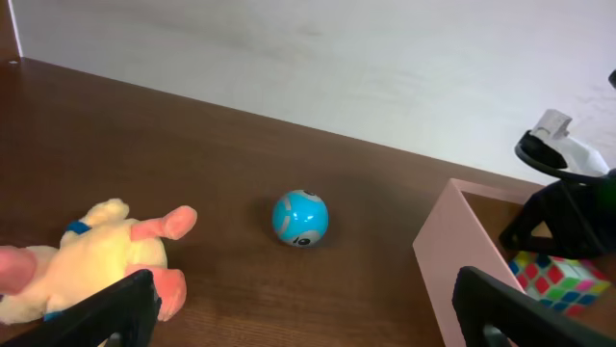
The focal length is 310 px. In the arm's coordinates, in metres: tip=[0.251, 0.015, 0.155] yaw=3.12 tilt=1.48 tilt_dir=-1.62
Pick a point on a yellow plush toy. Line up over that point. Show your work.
Yellow plush toy: pixel (52, 276)
Where the gripper would land: below the image
Error right in the image: about -0.151 m
Error up in the image: about 0.084 m
Image right, in the arm's axes = (cos(yaw), sin(yaw)) = (cos(3.12), sin(3.12)) = (-1.000, 0.022)
Image up, in the arm's axes = (-sin(yaw), cos(yaw)) = (-0.022, -1.000)
Move = error right * image right + error up * image up = -0.151 * (-1.000, 0.022) + 0.084 * (-0.022, -1.000) = (0.149, -0.087) m
Goal = tip + move = (0.251, 0.015) + (0.149, -0.087) = (0.400, -0.072) m
Length of the move = sqrt(0.149^2 + (-0.087)^2) = 0.173 m
Lined up before the move (within 0.02 m)? 0.173 >= 0.02, so no
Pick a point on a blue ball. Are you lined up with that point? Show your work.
Blue ball: pixel (300, 220)
Where the gripper would land: below the image
Error right in the image: about 0.022 m
Error up in the image: about 0.177 m
Image right, in the arm's axes = (cos(yaw), sin(yaw)) = (cos(3.12), sin(3.12)) = (-1.000, 0.022)
Image up, in the arm's axes = (-sin(yaw), cos(yaw)) = (-0.022, -1.000)
Move = error right * image right + error up * image up = 0.022 * (-1.000, 0.022) + 0.177 * (-0.022, -1.000) = (-0.026, -0.177) m
Goal = tip + move = (0.251, 0.015) + (-0.026, -0.177) = (0.225, -0.162) m
Length of the move = sqrt((-0.026)^2 + (-0.177)^2) = 0.179 m
Lined up (within 0.02 m)? 0.179 >= 0.02, so no
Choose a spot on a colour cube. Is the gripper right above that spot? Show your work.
Colour cube: pixel (563, 282)
Where the gripper would land: below the image
Error right in the image: about 0.286 m
Error up in the image: about 0.140 m
Image right, in the arm's axes = (cos(yaw), sin(yaw)) = (cos(3.12), sin(3.12)) = (-1.000, 0.022)
Image up, in the arm's axes = (-sin(yaw), cos(yaw)) = (-0.022, -1.000)
Move = error right * image right + error up * image up = 0.286 * (-1.000, 0.022) + 0.140 * (-0.022, -1.000) = (-0.289, -0.134) m
Goal = tip + move = (0.251, 0.015) + (-0.289, -0.134) = (-0.038, -0.119) m
Length of the move = sqrt((-0.289)^2 + (-0.134)^2) = 0.319 m
Lined up (within 0.02 m)? 0.319 >= 0.02, so no
